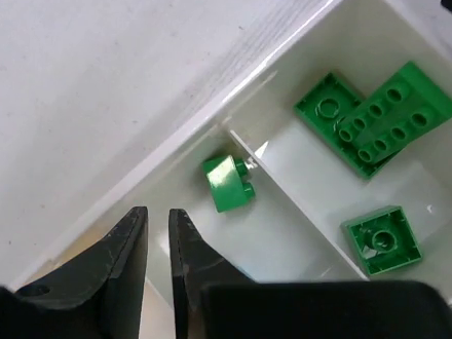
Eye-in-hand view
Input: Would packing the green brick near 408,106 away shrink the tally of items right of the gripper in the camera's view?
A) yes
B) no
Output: A
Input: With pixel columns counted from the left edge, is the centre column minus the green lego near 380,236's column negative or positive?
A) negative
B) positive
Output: A
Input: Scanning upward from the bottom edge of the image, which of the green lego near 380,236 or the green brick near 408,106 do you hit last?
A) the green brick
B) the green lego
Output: A
